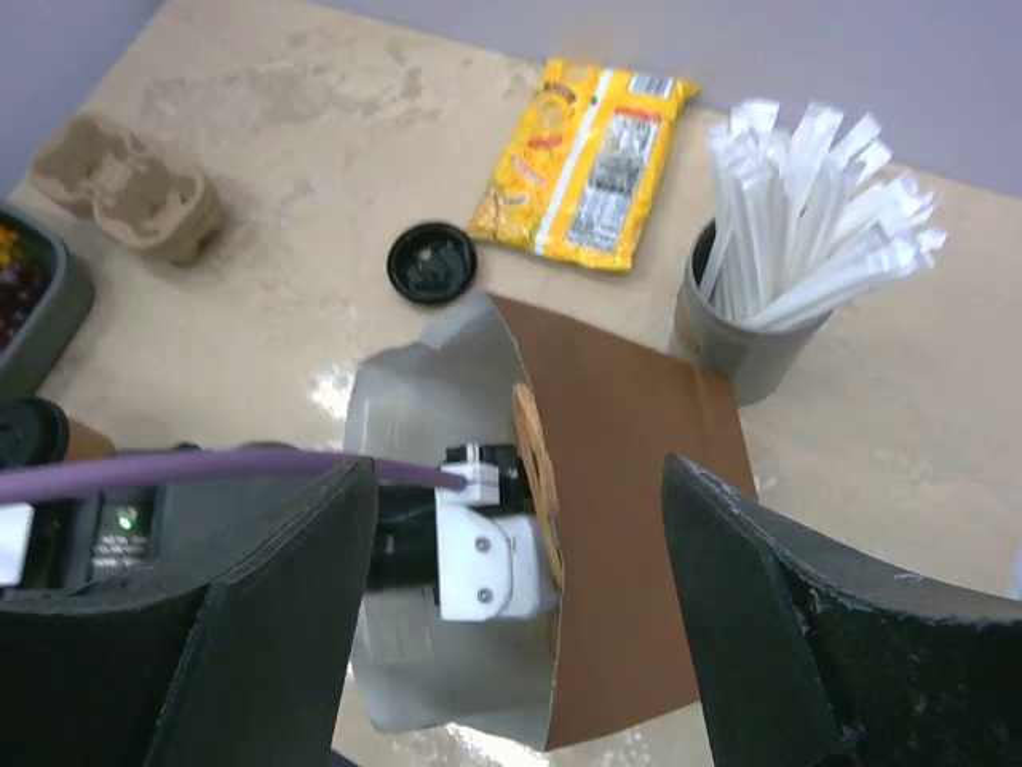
[request] If a camera held a short fixed distance away must tile images to capture a whole object, which of the black lid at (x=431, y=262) or the yellow snack packet at (x=577, y=176) would need fewer tiles?
[reply] the black lid
[request] Would a negative result for the width of the yellow snack packet at (x=577, y=176) minus the width of the black lid indicate a calculation mistake?
[reply] yes
[request] If the photo were cut along a vertical line running between the cup and the yellow snack packet at (x=577, y=176), which piece would hold the cup, the right or left one?
[reply] right
[request] If the arm slides the cup to the left in the image, does that move it away from or toward the black lid?
[reply] toward
